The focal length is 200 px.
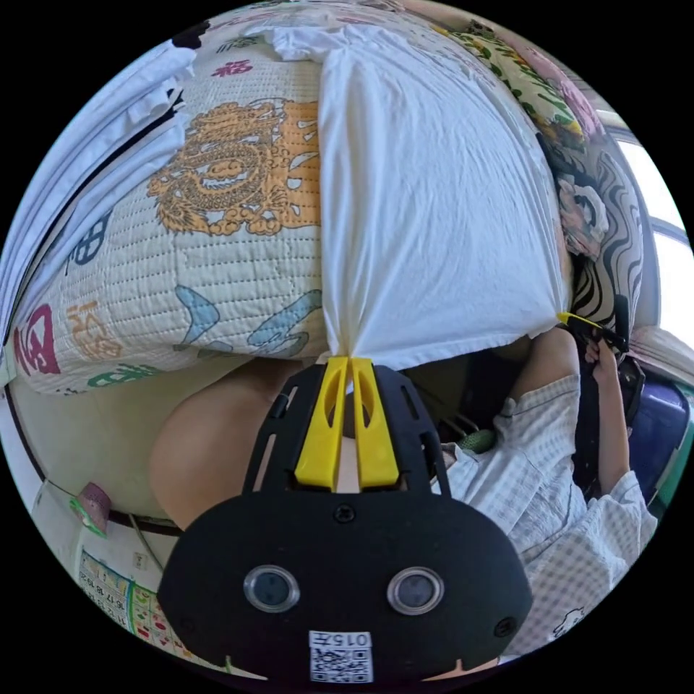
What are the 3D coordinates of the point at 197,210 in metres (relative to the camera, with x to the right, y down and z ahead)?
(-0.114, -0.106, 0.101)

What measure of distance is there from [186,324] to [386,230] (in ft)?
0.594

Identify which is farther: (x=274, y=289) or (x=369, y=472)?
(x=274, y=289)

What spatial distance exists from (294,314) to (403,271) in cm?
10.9

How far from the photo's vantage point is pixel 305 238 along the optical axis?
141mm

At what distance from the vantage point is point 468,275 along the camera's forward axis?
213mm

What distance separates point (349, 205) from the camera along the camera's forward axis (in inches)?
5.60

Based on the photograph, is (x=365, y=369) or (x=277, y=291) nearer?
(x=365, y=369)

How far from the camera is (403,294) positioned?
0.192m

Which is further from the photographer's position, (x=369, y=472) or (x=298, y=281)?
(x=298, y=281)

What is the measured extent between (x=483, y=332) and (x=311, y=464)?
0.313 metres

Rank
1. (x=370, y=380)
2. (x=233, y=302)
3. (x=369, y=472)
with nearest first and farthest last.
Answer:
(x=369, y=472)
(x=370, y=380)
(x=233, y=302)

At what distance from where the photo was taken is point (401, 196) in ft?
0.514

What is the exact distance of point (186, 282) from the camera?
11.0 centimetres

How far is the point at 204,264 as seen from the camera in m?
0.113

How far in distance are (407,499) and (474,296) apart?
262 millimetres

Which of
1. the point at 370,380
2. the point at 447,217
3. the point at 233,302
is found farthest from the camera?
the point at 447,217

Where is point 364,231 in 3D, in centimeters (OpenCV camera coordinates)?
(1.1, -10.2, 15.1)

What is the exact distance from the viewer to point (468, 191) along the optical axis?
0.183m

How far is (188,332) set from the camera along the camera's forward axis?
12.2 centimetres

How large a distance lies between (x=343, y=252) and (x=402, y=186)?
0.325 feet

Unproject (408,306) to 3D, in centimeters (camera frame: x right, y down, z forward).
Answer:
(5.9, -5.0, 20.2)

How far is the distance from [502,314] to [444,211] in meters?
0.192
